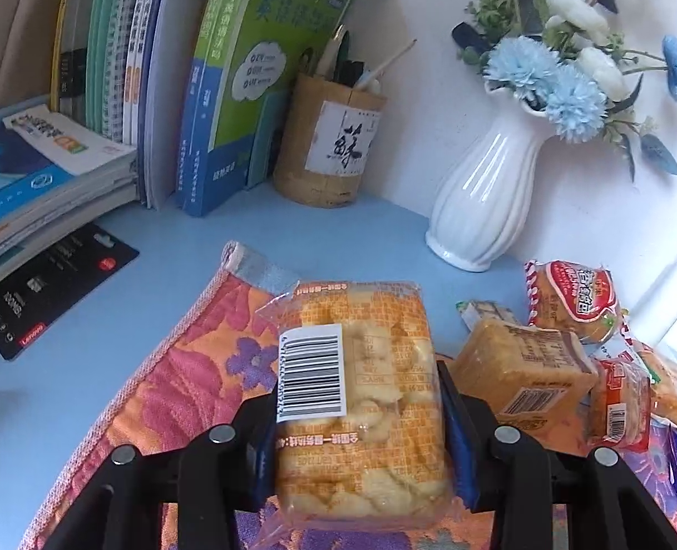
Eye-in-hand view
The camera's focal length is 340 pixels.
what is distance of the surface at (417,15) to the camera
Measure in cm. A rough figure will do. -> 28 centimeters
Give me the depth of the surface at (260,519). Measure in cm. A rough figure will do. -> 10 centimeters
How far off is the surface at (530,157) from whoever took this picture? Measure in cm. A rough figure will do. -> 25 centimeters
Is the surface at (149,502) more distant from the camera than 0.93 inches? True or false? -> true
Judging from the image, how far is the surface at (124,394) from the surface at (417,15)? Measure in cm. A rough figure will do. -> 41 centimeters
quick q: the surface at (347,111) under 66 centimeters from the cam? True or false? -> true
